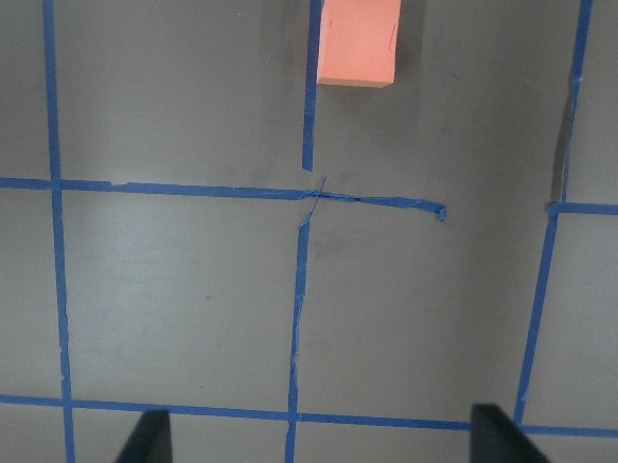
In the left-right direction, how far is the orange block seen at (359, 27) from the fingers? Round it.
right: 5 centimeters
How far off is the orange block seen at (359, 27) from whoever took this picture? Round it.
38 centimeters
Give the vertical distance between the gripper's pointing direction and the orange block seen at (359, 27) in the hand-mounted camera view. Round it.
up: 20 centimeters
